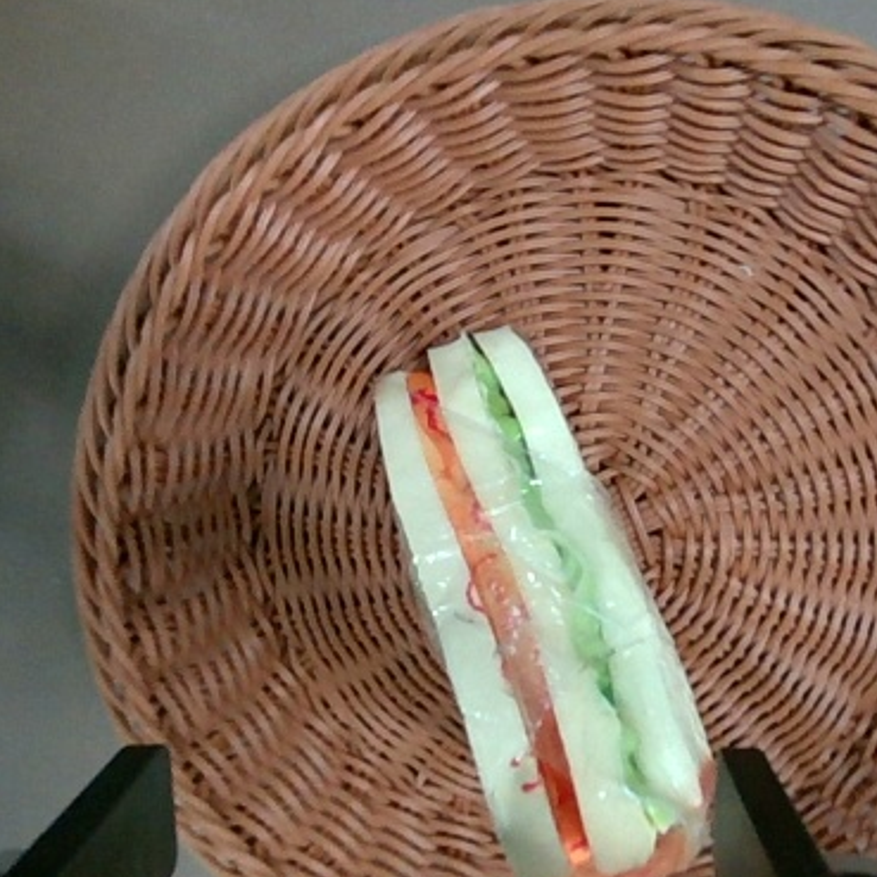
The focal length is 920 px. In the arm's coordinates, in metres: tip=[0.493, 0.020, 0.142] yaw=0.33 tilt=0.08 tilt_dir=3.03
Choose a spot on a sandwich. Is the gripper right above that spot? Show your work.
Sandwich: at (538, 623)
Going straight down, the gripper lands at: (480, 669)
Gap right in the image ≈ 0.014 m
Gap up in the image ≈ 0.009 m
Image right, in the arm's axes = (cos(yaw), sin(yaw)) = (cos(0.33), sin(0.33)) = (0.946, 0.324)
Image up, in the arm's axes = (-sin(yaw), cos(yaw)) = (-0.324, 0.946)
Move = gap right · image right + gap up · image up = 0.014 · (0.946, 0.324) + 0.009 · (-0.324, 0.946) = (0.010, 0.013) m
Target = tip + move = (0.493, 0.020) + (0.010, 0.013) = (0.503, 0.033) m
Length of the move = √(0.010² + 0.013²) = 0.016 m
Lined up (within 0.02 m)? 0.016 < 0.02, so yes
